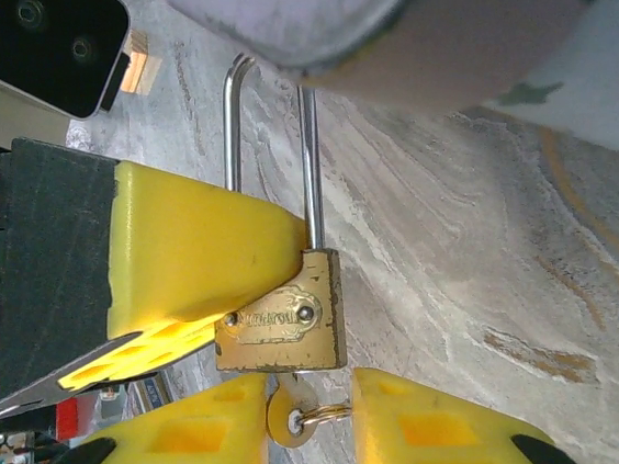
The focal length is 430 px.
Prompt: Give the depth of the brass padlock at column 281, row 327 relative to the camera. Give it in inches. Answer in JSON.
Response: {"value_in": 3.6}

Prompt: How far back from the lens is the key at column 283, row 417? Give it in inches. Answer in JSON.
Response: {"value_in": 3.7}

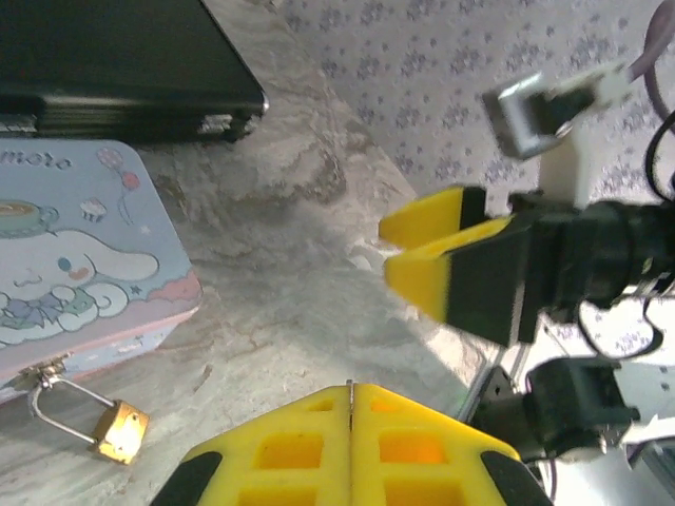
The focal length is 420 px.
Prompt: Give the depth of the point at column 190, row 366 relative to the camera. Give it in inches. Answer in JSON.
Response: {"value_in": 12.0}

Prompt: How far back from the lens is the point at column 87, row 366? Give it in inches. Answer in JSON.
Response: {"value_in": 9.6}

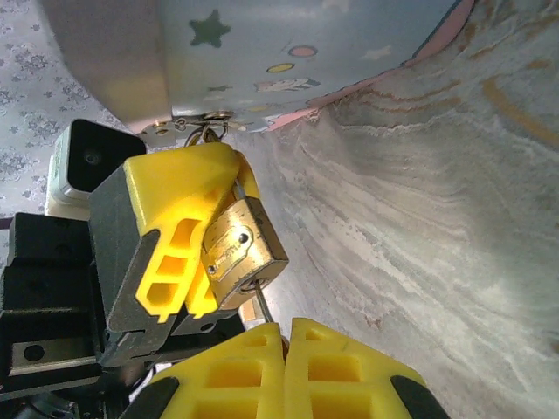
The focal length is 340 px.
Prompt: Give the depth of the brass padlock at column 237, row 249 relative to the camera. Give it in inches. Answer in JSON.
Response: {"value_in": 4.2}

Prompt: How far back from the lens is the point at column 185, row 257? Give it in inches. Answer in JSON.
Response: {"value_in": 4.7}

